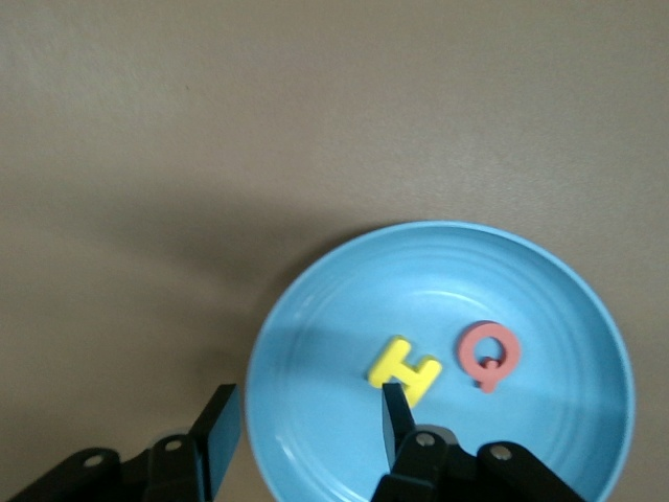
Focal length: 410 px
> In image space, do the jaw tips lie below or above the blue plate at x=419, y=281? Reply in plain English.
In the image, the jaw tips are below the blue plate at x=419, y=281.
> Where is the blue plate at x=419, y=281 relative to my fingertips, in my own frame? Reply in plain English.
To bring the fingertips to the blue plate, the gripper must move 5.6 cm to the right, 3.7 cm up and 5.9 cm forward.
